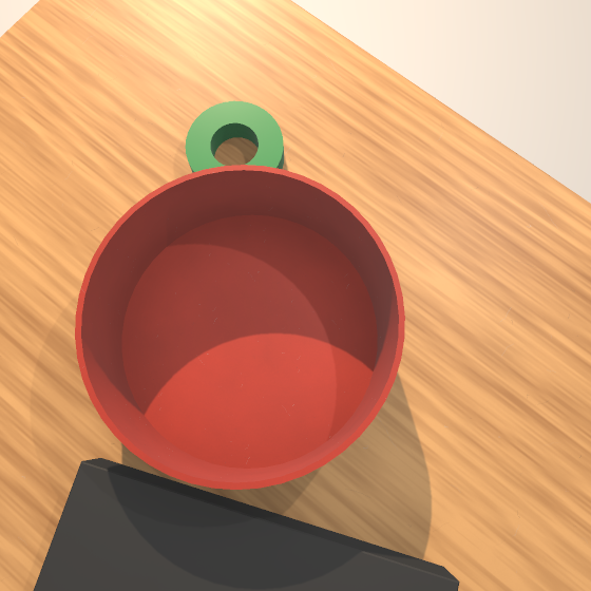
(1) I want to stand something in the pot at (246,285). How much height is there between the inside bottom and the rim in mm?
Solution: Around 62 mm.
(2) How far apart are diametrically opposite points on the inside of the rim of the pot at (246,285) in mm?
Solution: Around 166 mm.
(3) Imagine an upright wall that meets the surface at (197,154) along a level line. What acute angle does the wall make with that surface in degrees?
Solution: Around 90 degrees.
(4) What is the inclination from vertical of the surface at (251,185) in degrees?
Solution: Around 1 degree.
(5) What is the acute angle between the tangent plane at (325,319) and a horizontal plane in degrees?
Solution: Around 0 degrees.
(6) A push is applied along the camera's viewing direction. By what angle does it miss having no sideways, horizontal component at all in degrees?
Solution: Around 13 degrees.
